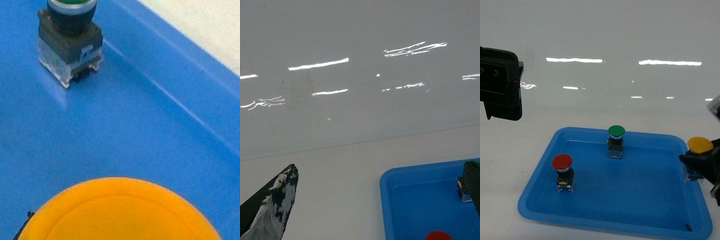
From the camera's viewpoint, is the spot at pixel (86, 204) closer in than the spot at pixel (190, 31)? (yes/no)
yes

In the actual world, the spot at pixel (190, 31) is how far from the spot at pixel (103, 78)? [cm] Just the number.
8.7

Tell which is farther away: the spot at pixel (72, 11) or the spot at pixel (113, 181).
spot at pixel (72, 11)

